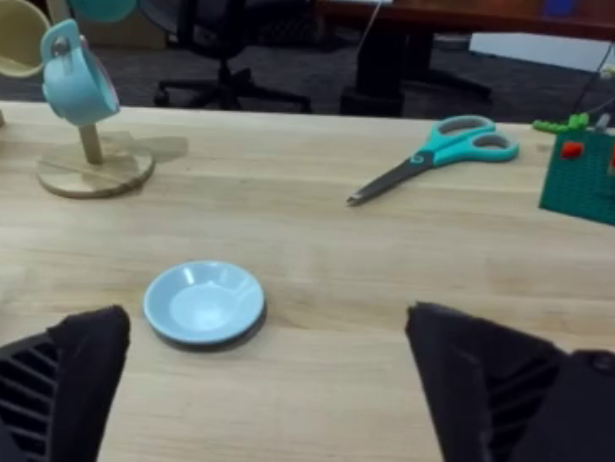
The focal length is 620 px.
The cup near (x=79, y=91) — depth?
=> 44 centimeters
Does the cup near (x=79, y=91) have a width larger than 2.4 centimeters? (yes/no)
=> Yes
